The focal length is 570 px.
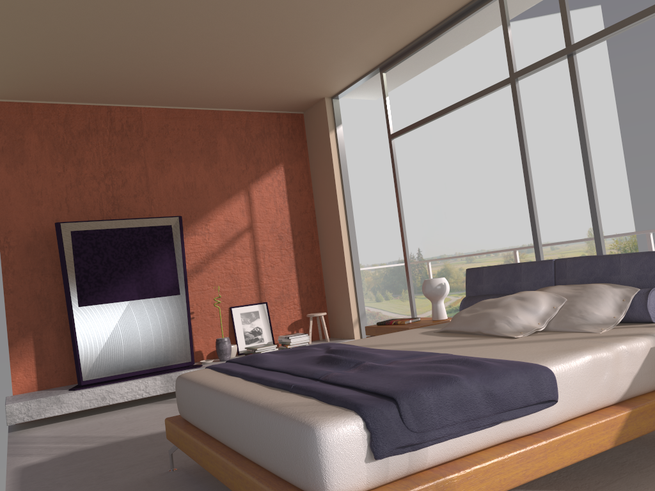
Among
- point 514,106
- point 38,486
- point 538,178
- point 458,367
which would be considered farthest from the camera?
point 538,178

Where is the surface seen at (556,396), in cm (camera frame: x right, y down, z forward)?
(89, 59, 221)

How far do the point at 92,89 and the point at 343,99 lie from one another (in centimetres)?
1920

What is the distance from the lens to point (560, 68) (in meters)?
22.5

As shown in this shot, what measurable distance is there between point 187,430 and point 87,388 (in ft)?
8.94

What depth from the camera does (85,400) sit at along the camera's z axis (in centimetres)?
516

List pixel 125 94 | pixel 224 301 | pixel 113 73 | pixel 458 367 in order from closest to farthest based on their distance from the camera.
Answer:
pixel 458 367 < pixel 113 73 < pixel 125 94 < pixel 224 301

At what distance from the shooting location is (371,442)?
1833 millimetres

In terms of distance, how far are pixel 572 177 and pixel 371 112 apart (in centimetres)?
841

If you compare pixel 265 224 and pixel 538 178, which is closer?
pixel 265 224

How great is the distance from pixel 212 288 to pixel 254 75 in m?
2.38

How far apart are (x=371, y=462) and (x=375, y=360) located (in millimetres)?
866

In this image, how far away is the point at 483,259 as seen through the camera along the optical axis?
22.8 meters

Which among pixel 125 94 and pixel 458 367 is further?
pixel 125 94

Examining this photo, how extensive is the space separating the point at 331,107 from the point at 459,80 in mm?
17955

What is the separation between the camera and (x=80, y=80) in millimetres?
5376

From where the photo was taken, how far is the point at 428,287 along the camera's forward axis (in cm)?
458

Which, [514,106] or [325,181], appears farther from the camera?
[325,181]

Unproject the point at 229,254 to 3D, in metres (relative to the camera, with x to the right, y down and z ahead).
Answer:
(-1.14, 0.11, 6.58)

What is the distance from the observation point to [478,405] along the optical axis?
2.04m

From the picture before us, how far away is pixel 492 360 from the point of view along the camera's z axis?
2357 millimetres

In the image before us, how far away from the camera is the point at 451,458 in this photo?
6.62ft

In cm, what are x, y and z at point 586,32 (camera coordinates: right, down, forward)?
(1019, -838, 2235)
